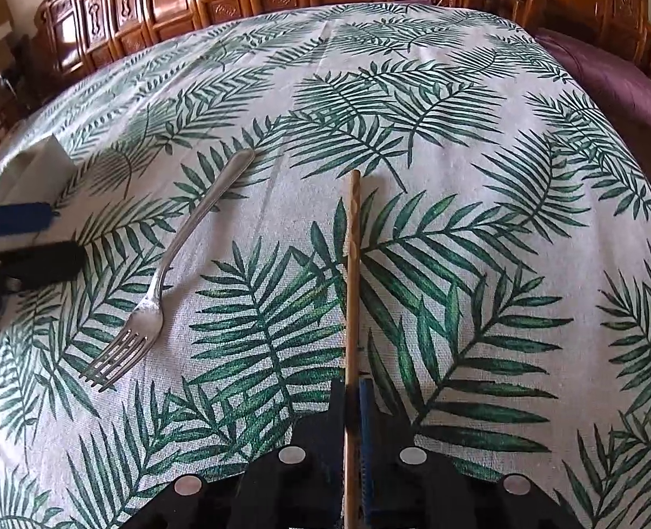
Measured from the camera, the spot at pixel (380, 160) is 20.0 cm away.
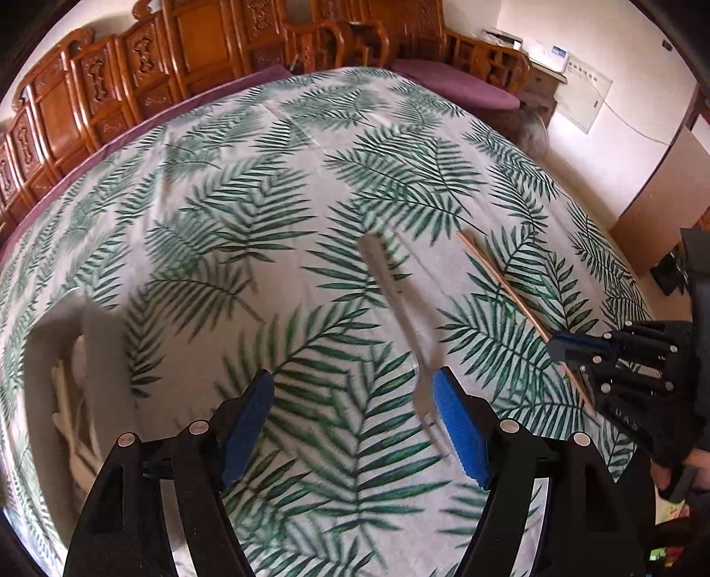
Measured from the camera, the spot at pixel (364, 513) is 12.9 cm away.
